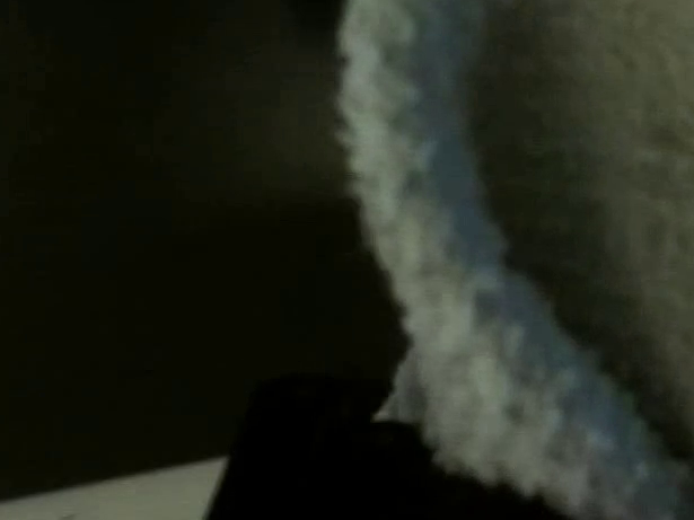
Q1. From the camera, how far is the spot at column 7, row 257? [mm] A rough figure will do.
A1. About 205 mm.

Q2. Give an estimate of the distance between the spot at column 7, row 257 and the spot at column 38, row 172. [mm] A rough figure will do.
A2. About 26 mm.

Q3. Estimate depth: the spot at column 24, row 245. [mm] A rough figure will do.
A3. About 203 mm.

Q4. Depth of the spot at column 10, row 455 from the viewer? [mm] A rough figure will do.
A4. About 248 mm.

